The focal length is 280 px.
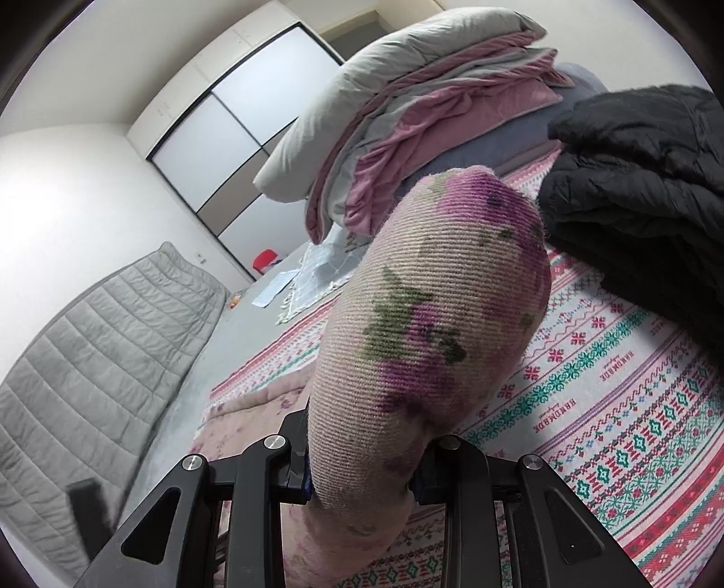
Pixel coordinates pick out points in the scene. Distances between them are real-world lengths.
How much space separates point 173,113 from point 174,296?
5.313 feet

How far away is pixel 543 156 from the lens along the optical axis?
1.609 ft

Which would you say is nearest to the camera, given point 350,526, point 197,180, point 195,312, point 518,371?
point 350,526

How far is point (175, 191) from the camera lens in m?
1.736

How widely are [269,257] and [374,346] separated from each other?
7.143ft

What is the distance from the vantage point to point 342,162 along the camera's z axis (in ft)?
1.990

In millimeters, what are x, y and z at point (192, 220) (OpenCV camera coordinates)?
(-1383, -755, 1830)

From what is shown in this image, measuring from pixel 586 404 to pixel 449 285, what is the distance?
0.588 ft

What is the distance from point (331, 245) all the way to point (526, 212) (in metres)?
1.011

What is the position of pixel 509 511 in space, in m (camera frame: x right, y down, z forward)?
(0.043, 0.058, 0.059)

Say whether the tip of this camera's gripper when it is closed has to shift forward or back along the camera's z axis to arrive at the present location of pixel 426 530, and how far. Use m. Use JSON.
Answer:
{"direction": "forward", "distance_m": 0.023}

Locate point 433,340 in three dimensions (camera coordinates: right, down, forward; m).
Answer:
(0.014, 0.005, 0.054)

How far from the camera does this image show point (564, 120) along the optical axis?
6.39 inches

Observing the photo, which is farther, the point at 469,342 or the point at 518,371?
the point at 518,371

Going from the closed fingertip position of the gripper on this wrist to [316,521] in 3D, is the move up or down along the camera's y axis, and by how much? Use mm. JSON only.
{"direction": "down", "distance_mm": 32}

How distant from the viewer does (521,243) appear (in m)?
0.049

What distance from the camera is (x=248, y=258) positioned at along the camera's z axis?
83.73 inches

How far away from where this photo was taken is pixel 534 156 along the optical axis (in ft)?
1.666

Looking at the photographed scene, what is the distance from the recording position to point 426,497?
0.066 metres

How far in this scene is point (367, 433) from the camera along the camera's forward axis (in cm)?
5.9

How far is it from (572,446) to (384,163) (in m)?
0.626

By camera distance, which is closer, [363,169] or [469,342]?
[469,342]

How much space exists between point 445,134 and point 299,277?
67.7 centimetres

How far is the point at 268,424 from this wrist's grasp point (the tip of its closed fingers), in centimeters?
23.9

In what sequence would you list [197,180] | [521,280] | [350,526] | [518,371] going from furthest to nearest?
[197,180] → [518,371] → [350,526] → [521,280]

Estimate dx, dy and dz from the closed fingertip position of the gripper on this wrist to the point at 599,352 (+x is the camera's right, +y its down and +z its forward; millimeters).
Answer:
(188, -6, 34)

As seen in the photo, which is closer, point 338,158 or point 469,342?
point 469,342
